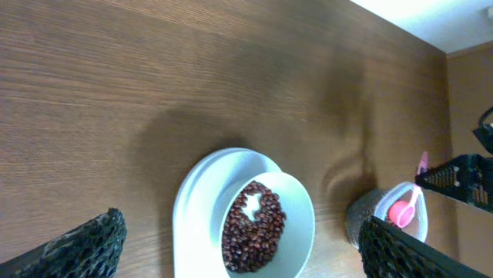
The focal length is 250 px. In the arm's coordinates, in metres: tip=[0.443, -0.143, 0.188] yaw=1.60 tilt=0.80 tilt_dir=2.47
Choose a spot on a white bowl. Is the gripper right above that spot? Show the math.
White bowl: pixel (286, 265)
Where the gripper would land: (140, 190)
Gap right in the picture ≈ 0.140 m
Gap up in the picture ≈ -0.079 m
Picture right, in the arm's axes = (cos(yaw), sin(yaw)) = (cos(1.60), sin(1.60)) = (-0.029, 1.000)
Picture up, in the arm's axes = (-sin(yaw), cos(yaw)) = (-1.000, -0.029)
Move = gap right · picture right + gap up · picture up = 0.140 · (-0.029, 1.000) + (-0.079) · (-1.000, -0.029) = (0.075, 0.142) m
New position = tip + move = (0.443, -0.143) + (0.075, 0.142) = (0.518, -0.001) m
Distance to move = √(0.075² + 0.142²) = 0.161 m
Lined up (within 0.02 m)? 0.161 ≥ 0.02, so no
